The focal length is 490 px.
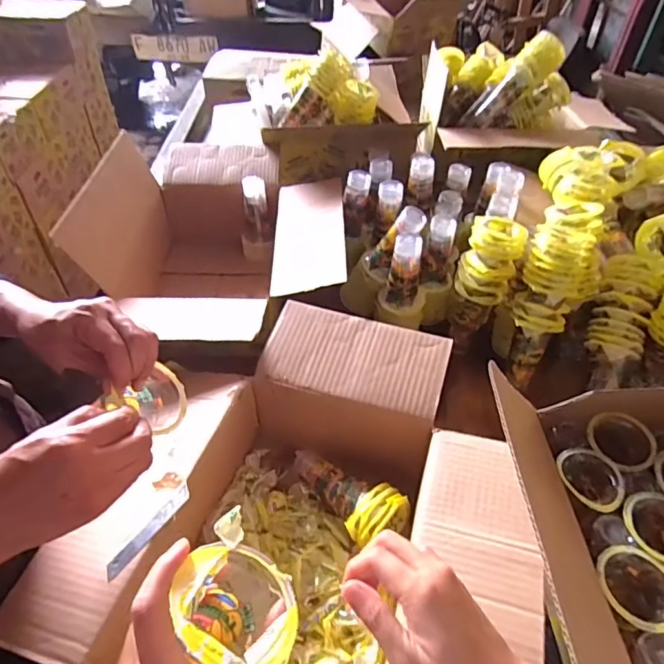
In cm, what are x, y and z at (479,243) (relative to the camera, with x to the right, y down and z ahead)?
(21.2, -12.7, 70.3)

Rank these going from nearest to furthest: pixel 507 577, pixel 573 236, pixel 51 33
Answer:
pixel 507 577 < pixel 573 236 < pixel 51 33

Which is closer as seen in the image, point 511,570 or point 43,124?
point 511,570

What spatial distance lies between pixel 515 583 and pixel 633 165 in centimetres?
66.4

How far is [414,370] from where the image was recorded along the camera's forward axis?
59.5cm

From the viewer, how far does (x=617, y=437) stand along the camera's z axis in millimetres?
590

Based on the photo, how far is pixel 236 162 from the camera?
38.75 inches

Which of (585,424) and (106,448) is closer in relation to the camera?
(106,448)

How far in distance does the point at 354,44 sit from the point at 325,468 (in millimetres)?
1446

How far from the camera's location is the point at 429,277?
2.659 feet

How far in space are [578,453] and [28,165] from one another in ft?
4.888

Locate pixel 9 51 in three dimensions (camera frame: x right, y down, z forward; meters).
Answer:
(-1.026, -0.892, 1.554)

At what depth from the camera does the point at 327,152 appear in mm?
1027

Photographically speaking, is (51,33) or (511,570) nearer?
(511,570)

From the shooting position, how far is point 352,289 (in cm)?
84.1

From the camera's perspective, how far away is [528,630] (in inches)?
16.06

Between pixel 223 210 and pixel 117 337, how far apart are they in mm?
615

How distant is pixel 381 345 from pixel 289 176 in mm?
580

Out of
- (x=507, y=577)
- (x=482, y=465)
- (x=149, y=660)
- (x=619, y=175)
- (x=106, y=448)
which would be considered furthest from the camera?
(x=619, y=175)

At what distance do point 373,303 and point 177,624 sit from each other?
633 millimetres

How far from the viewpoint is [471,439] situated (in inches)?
21.69

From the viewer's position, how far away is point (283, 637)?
0.871 feet

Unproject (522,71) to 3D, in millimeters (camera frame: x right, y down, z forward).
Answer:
(392, -536, 1005)
